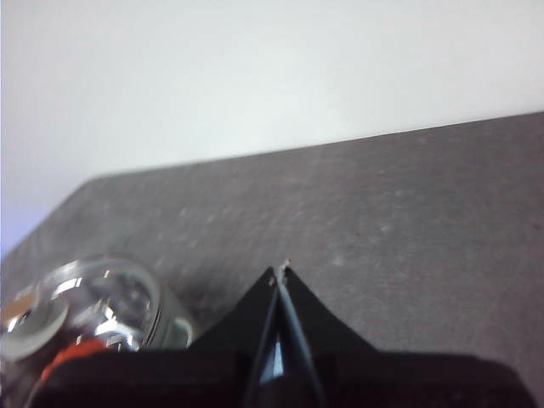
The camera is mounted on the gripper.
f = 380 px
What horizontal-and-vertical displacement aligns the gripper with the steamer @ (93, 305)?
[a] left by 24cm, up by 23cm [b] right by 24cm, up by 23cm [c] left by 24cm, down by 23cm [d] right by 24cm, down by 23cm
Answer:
c
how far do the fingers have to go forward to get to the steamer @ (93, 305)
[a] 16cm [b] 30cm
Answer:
b
